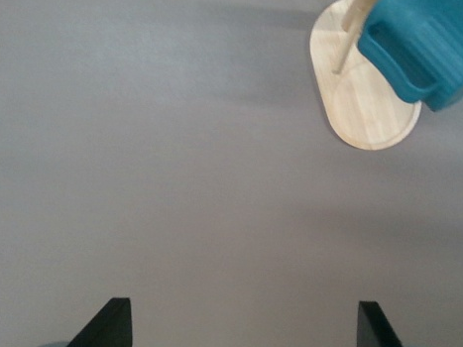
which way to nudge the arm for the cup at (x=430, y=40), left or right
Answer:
Right
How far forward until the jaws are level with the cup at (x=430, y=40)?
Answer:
5.2 inches
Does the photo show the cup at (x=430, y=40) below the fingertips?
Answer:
No
